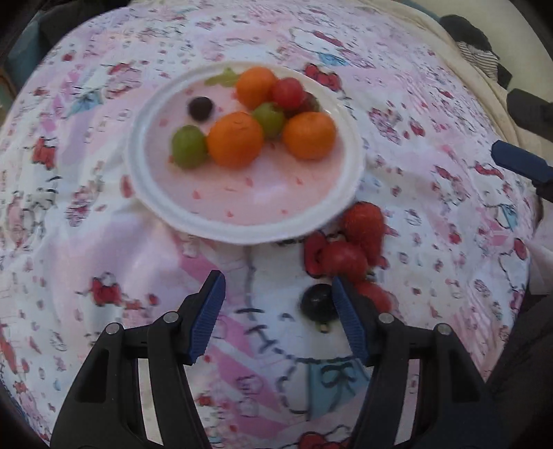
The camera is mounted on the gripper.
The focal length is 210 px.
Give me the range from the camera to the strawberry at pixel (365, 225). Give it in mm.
138
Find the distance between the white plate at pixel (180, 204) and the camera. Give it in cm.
13.2
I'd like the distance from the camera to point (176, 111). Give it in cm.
16.3
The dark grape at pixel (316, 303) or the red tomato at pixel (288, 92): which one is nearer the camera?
dark grape
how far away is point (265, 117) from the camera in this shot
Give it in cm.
15.6
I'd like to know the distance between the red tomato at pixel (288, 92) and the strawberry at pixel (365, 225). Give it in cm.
11.9
